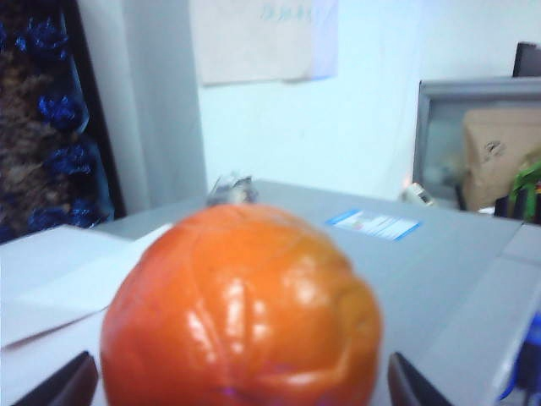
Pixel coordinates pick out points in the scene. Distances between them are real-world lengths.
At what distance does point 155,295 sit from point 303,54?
0.594m

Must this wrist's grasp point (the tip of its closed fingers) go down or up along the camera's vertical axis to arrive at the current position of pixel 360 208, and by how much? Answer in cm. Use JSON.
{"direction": "up", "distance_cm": 3.4}

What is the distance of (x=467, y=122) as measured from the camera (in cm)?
93.3

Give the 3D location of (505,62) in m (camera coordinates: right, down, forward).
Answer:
(0.981, -0.610, 1.657)

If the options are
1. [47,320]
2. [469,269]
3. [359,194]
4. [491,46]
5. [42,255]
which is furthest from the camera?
[491,46]

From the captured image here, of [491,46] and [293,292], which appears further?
[491,46]

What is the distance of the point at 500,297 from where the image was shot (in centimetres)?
20.4

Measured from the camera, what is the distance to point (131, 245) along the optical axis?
0.881 ft

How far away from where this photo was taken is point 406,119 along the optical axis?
34.79 inches

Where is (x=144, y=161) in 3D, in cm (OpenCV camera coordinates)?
(-22.7, -7.2, 65.7)

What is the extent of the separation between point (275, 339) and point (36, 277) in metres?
0.208

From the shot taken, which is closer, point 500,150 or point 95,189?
point 95,189

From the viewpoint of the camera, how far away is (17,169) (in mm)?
431

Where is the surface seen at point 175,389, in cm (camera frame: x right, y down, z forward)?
(-2.1, 3.9, 8.0)

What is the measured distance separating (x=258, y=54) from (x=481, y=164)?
1.985 feet

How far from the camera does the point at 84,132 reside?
48.5 centimetres

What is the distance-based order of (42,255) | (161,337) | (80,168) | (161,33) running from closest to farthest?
(161,337) → (42,255) → (80,168) → (161,33)

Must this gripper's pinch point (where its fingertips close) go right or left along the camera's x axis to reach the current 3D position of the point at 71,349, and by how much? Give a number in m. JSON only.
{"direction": "left", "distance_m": 0.080}

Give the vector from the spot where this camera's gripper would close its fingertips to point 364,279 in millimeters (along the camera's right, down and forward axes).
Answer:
(60, 6, 130)

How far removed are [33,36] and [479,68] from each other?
1.515 meters

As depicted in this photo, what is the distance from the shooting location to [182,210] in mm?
360

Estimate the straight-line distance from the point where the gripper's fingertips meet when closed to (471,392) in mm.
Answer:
100

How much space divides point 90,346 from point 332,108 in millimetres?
603

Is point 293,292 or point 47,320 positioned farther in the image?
point 47,320

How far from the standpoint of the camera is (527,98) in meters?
0.882

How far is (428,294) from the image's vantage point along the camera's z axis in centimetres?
20.8

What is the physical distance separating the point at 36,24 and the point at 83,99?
94 mm
